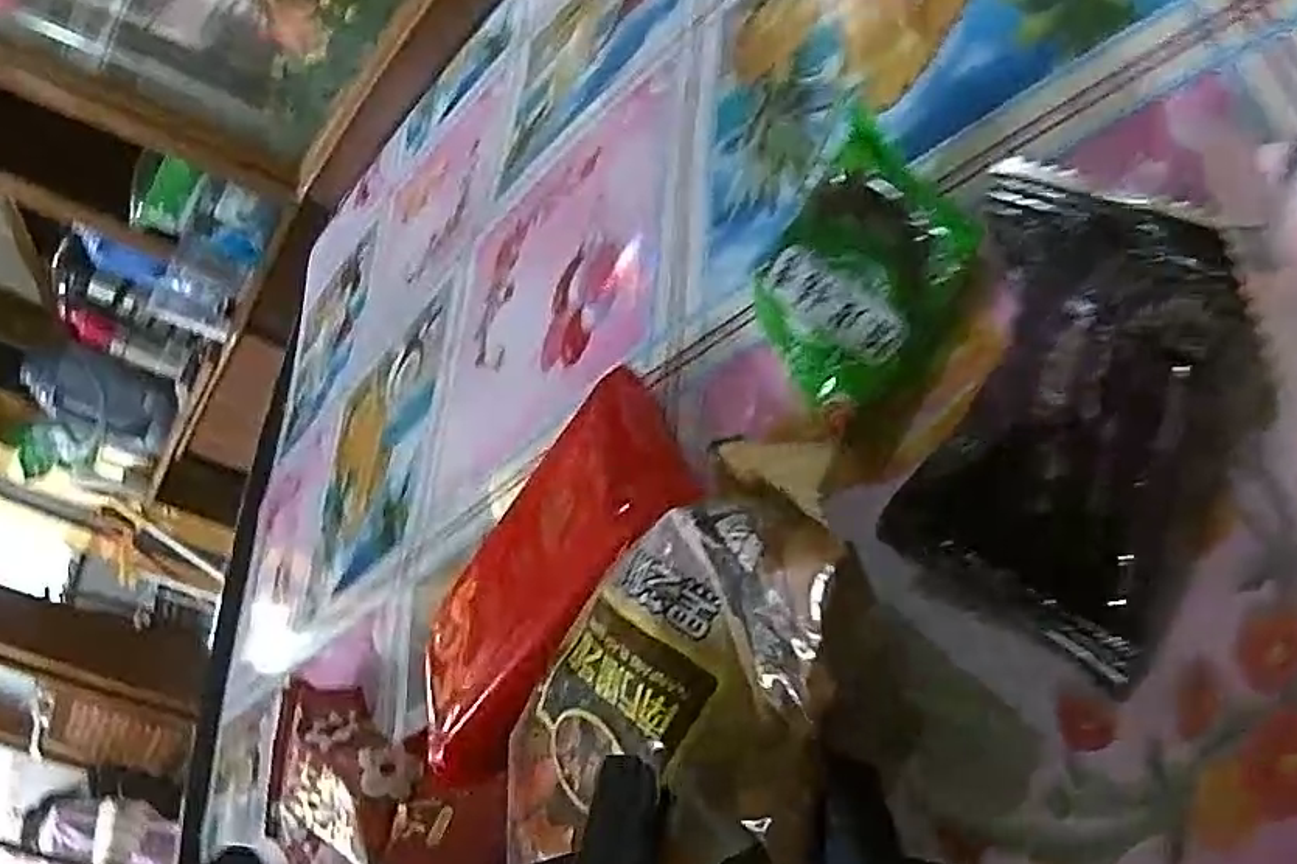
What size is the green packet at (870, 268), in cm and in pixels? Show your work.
Actual span: about 4.1 cm
Edges: (798, 387), (924, 179)
Span in the image = sqrt((924 - 798)^2 + (387 - 179)^2) = 243 px
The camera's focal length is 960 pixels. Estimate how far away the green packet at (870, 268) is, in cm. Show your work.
Distance from the camera = focal length * actual span / span in the image = 960 * 4.1 / 243 = 16.2 cm
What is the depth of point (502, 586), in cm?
21.3
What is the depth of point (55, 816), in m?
2.835
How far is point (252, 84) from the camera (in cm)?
125.0
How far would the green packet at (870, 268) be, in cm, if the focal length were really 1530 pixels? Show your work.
Distance from the camera = focal length * actual span / span in the image = 1530 * 4.1 / 243 = 25.8 cm
